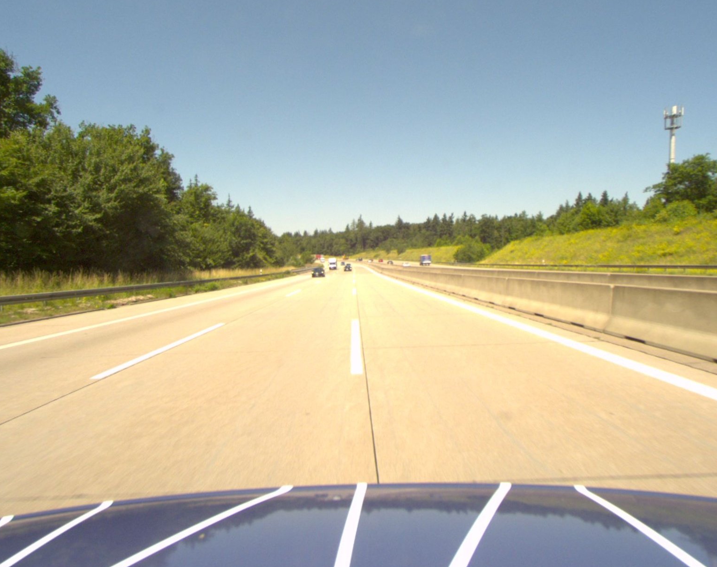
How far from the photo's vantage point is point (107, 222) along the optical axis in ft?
87.4

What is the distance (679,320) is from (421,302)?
11.5 metres

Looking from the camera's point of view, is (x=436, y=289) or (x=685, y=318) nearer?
(x=685, y=318)

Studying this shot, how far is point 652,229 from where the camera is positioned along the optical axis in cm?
4999

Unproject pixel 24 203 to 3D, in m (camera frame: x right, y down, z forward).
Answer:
(-16.08, -3.86, 20.51)

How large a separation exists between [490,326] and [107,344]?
9276 millimetres

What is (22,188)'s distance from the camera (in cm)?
1938

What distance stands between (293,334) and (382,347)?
2.96 meters

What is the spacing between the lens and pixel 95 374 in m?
7.07

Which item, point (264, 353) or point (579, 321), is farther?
point (579, 321)

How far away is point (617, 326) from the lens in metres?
8.48

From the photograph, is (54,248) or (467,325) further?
(54,248)

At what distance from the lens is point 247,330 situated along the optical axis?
1160 centimetres

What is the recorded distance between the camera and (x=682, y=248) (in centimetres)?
4059

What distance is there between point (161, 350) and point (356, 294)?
1605 centimetres

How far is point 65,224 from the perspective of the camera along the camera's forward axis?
2189 centimetres

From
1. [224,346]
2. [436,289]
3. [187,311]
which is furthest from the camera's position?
[436,289]

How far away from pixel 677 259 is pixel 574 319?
38.7 meters

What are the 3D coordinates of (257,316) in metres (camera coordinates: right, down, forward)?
(-3.54, 1.12, 14.98)

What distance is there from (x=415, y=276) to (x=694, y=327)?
99.7 ft

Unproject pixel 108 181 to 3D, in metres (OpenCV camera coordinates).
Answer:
(-13.99, -5.73, 23.82)

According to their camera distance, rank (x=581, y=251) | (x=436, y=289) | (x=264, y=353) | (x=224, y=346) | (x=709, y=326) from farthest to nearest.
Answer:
1. (x=581, y=251)
2. (x=436, y=289)
3. (x=224, y=346)
4. (x=264, y=353)
5. (x=709, y=326)

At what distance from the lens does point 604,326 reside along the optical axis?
29.0 ft
